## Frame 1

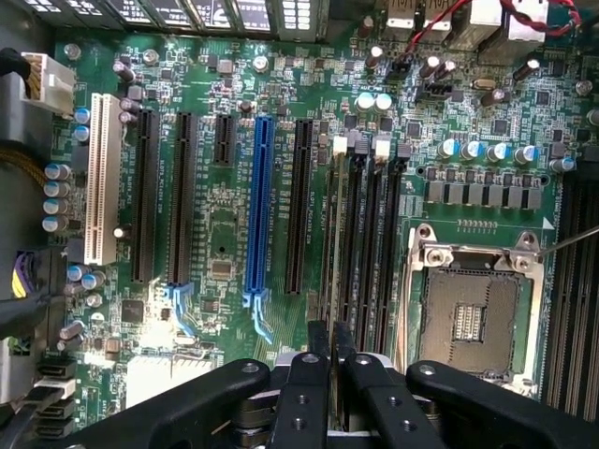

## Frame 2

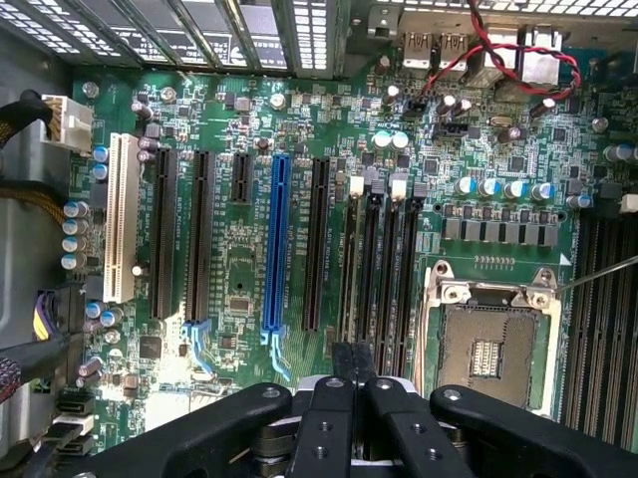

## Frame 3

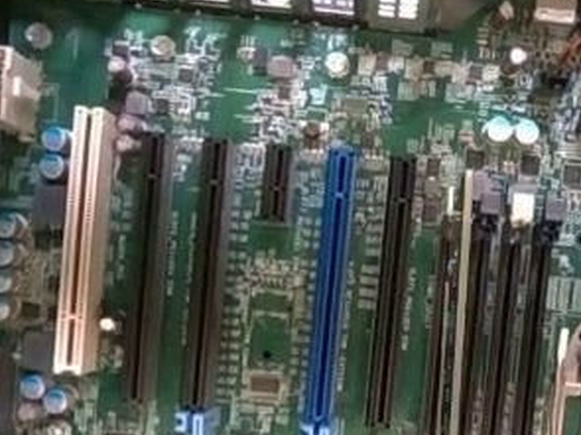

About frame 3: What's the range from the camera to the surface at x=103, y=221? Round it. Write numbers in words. twenty-six centimetres
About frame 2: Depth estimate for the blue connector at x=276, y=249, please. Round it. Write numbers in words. twenty centimetres
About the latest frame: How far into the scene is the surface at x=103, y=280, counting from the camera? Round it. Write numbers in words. twenty-seven centimetres
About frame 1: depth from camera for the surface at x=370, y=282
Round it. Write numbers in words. nineteen centimetres
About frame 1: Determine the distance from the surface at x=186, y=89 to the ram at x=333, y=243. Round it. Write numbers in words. eleven centimetres
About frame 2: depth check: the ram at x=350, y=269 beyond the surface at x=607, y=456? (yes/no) yes
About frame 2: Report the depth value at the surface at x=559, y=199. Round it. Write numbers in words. twenty-one centimetres
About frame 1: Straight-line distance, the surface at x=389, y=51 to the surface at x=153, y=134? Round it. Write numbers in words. thirteen centimetres
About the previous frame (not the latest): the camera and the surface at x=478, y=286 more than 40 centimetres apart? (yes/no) no
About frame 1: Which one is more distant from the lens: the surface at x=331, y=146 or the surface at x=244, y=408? the surface at x=331, y=146
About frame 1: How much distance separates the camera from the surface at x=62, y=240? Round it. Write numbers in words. twenty centimetres
